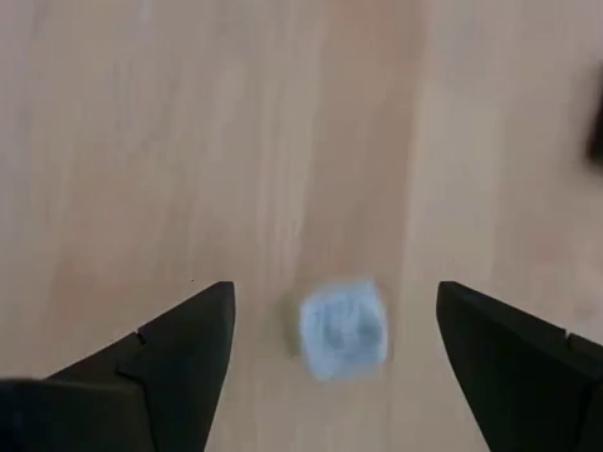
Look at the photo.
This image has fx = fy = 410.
For the spot at (368, 376) and the spot at (68, 335), which is farther from the camera? The spot at (368, 376)
In this picture, how far from the camera is the spot at (478, 387) (centimetres)? 8.7cm
which one closer to camera, the spot at (101, 106) or the spot at (588, 63)? The spot at (101, 106)
What's the z-distance of the spot at (439, 355) from the camera (centimetres)? 18.1cm
Depth reading at the spot at (395, 263) (centimetres)? 18.0cm
Give the 3D distance separating the spot at (588, 63) and the spot at (68, 335). (in centimetres) 27.7cm
